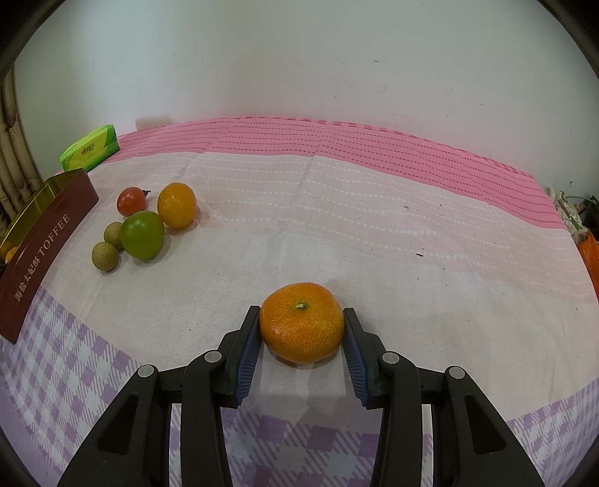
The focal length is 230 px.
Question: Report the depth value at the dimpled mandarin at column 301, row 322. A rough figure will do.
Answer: 10 centimetres

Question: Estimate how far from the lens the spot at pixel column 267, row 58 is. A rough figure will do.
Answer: 27 centimetres

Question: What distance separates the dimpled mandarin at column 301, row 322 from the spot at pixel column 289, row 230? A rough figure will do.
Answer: 9 centimetres

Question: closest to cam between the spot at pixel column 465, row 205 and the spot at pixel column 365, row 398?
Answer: the spot at pixel column 365, row 398

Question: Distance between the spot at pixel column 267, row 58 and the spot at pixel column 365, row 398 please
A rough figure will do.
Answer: 43 centimetres

